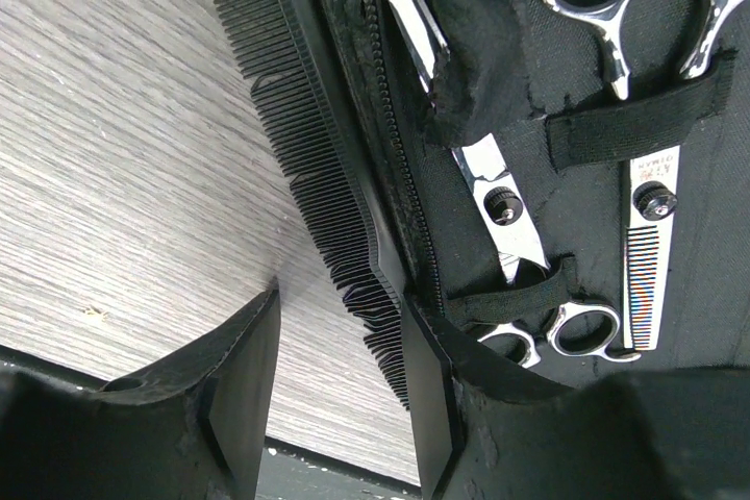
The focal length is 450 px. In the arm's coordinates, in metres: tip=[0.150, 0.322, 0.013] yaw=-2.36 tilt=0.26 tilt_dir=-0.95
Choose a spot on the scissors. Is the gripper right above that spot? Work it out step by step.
Scissors: pixel (652, 172)
Where the gripper would land: (341, 302)
Gap right in the picture ≈ 0.085 m
Gap up in the picture ≈ 0.048 m
Picture right, in the arm's axes = (cos(yaw), sin(yaw)) = (cos(-2.36), sin(-2.36)) = (-0.710, -0.704)
Picture up, in the arm's axes = (-sin(yaw), cos(yaw)) = (0.704, -0.710)
Move = gap right × picture right + gap up × picture up = 0.085 × (-0.710, -0.704) + 0.048 × (0.704, -0.710) = (-0.027, -0.094) m
Goal = tip + move = (0.150, 0.322) + (-0.027, -0.094) = (0.123, 0.228) m
Length of the move = √((-0.027)² + (-0.094)²) = 0.098 m
Lined up (within 0.02 m)? 0.098 ≥ 0.02, so no
